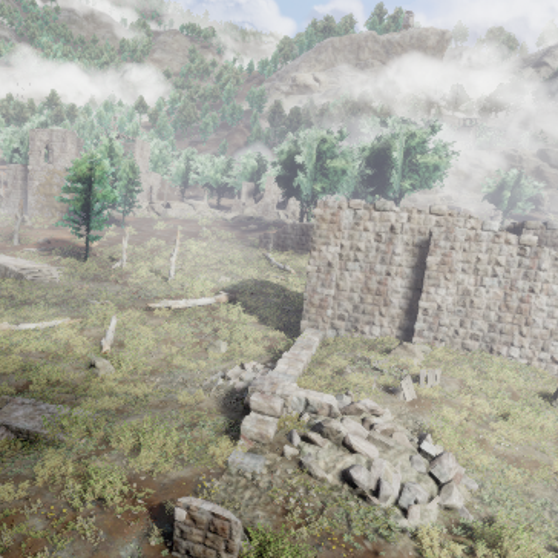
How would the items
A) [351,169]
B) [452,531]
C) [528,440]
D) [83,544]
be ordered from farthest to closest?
1. [351,169]
2. [528,440]
3. [452,531]
4. [83,544]

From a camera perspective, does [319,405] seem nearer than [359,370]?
Yes

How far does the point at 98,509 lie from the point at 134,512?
78 centimetres

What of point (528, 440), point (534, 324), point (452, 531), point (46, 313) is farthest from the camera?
point (46, 313)

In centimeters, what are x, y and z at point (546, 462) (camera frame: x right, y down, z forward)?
(765, 540, 1529)

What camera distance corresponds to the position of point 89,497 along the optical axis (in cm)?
1012

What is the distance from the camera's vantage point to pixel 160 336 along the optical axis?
23.0 m

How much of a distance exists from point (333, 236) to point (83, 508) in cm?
1642

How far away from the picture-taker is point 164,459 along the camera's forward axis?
38.3 ft

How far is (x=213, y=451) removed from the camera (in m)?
12.4

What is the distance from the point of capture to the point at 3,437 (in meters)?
12.5

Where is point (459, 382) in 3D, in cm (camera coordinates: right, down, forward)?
(644, 386, 1893)

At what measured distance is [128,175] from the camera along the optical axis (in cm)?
5553

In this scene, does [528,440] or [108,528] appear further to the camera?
[528,440]

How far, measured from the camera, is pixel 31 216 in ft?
202

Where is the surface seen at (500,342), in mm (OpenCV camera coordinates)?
(9363, 2842, 22689)

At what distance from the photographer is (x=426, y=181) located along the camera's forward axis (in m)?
52.3

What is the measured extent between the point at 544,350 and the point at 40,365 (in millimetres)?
20985

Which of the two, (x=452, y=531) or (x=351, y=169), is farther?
(x=351, y=169)

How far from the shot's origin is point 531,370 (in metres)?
22.0

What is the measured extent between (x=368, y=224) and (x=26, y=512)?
18.1 meters

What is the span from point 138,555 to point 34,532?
2124 millimetres

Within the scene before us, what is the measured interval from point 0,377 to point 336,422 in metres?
12.7
